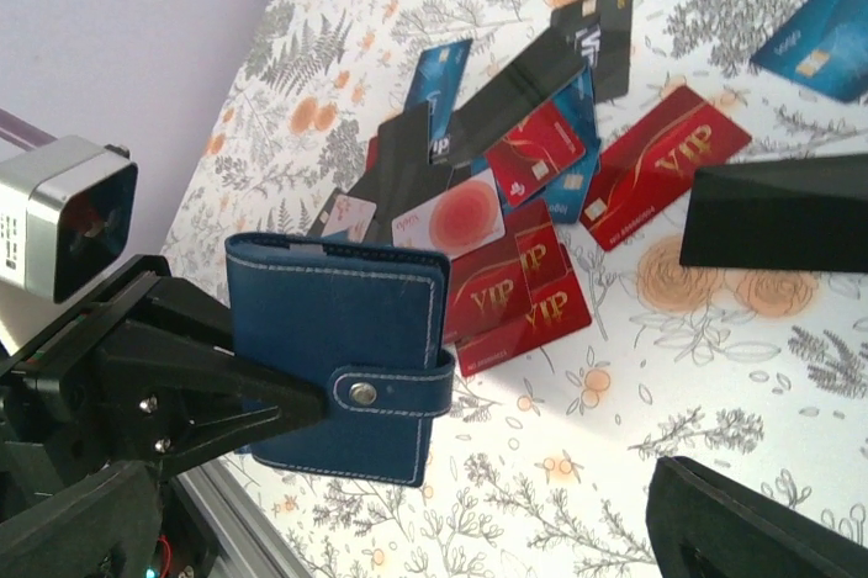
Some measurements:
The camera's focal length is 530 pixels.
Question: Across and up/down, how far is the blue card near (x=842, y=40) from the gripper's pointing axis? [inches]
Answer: 8 in right, 3 in up

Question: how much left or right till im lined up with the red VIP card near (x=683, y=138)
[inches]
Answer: 6 in right

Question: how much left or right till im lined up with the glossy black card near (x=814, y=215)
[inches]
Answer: 7 in right

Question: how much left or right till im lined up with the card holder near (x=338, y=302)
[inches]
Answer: 1 in left

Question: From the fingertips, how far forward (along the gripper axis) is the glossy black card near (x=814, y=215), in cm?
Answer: roughly 15 cm

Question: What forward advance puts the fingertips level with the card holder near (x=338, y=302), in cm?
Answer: roughly 9 cm

